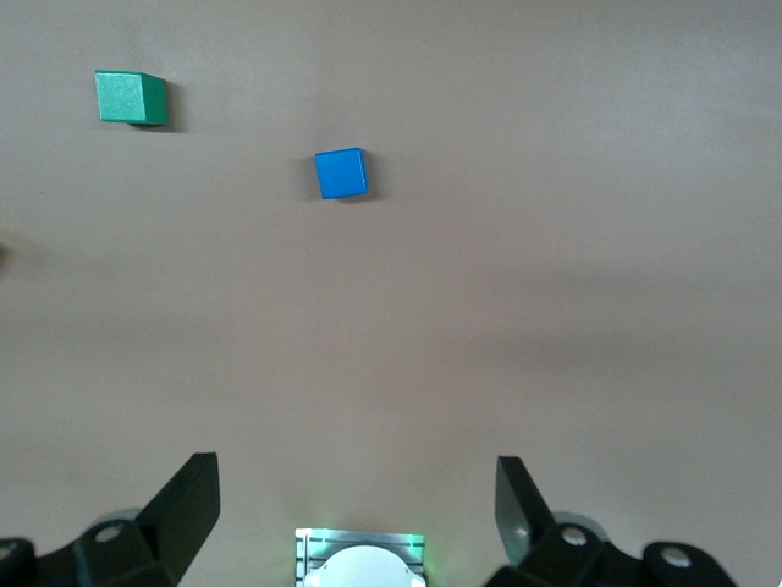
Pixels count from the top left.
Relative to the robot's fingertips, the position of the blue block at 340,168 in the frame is higher.
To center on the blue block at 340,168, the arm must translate left.
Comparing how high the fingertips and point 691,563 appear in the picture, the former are higher.
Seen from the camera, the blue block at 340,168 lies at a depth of 51 cm.
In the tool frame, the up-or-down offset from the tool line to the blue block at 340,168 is 16 cm up.
